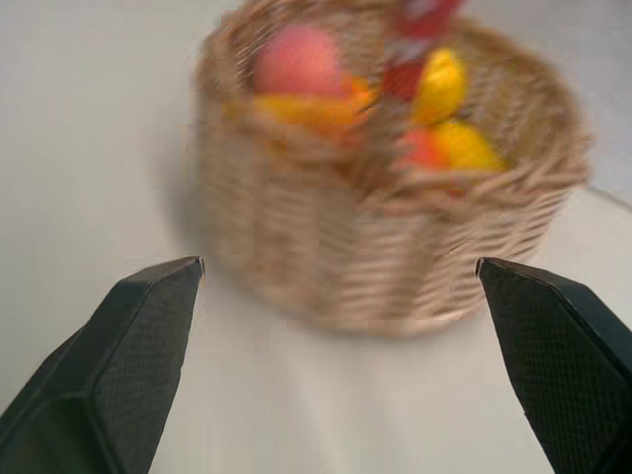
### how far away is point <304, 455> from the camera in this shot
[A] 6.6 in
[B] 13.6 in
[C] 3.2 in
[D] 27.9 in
[A]

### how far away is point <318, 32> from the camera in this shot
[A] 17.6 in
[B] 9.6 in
[B]

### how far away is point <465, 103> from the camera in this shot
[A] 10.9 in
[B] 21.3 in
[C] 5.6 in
[A]

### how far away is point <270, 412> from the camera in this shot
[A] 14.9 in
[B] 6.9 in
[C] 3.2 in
[B]

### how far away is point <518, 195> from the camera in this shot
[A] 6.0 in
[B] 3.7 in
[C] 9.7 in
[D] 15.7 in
[A]

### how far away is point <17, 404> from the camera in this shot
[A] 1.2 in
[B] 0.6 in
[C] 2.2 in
[C]

